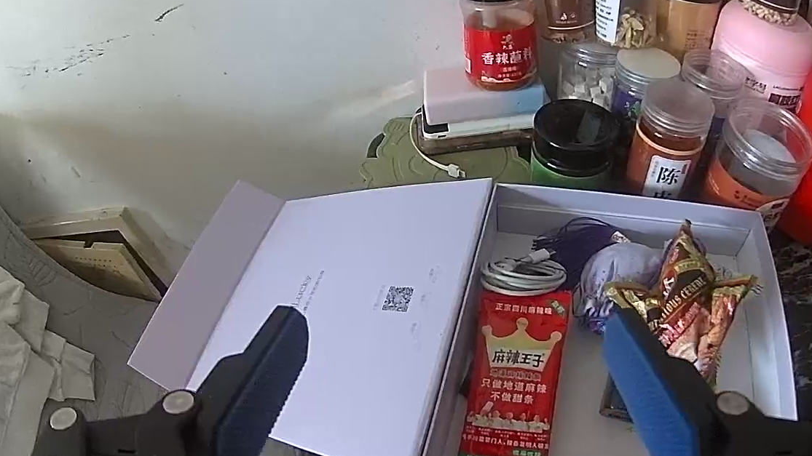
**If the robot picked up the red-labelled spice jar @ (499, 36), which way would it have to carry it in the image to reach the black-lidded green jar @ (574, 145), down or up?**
down

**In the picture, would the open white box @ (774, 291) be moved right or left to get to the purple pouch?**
left

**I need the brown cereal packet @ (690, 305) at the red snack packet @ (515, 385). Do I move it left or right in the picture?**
left

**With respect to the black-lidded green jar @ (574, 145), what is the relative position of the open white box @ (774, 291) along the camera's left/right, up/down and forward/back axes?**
136 mm right, 108 mm down and 91 mm back

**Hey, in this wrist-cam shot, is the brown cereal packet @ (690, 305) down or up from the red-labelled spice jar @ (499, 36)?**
down

